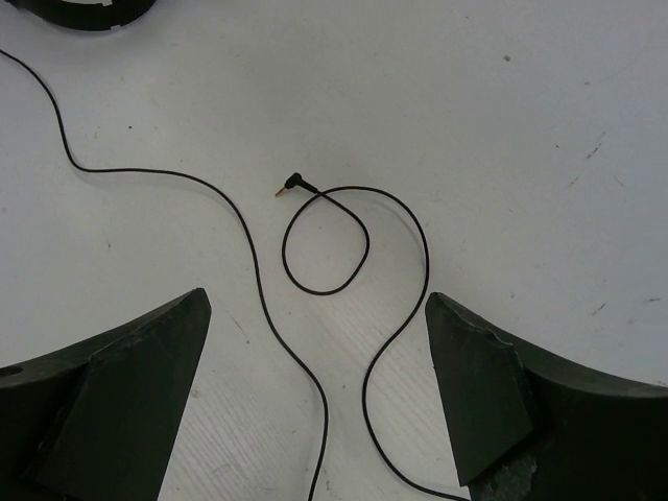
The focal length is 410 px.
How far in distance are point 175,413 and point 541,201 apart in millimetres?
307

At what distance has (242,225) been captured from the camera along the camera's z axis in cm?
30.9

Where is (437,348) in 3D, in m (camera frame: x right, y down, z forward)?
(0.035, 0.031, 0.138)

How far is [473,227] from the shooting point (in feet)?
1.035

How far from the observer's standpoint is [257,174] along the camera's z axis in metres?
0.322

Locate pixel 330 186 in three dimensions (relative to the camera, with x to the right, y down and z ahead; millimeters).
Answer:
(-3, -55, 322)

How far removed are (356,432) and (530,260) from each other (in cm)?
18.1

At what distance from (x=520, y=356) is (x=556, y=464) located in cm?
2.5

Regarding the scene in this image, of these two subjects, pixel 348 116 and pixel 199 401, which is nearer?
pixel 199 401

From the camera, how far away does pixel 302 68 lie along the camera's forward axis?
35.3 centimetres

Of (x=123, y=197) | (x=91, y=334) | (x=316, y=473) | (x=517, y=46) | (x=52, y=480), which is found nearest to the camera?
(x=52, y=480)

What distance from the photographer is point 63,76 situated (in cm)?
34.2

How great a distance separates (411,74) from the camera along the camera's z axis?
355mm

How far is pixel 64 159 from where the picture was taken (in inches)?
12.59

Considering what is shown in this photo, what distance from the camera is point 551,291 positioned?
0.303 metres

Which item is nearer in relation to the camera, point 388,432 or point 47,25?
point 388,432

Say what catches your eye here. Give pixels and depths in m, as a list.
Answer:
- plug (295, 183): 0.302 m

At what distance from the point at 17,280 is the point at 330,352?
231mm
